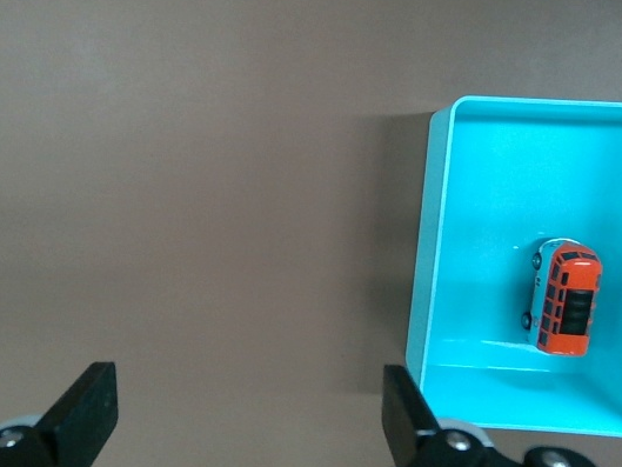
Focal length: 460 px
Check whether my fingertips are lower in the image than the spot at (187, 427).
No.
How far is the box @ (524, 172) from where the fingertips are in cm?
44.5 centimetres.
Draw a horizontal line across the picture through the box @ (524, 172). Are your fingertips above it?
No.
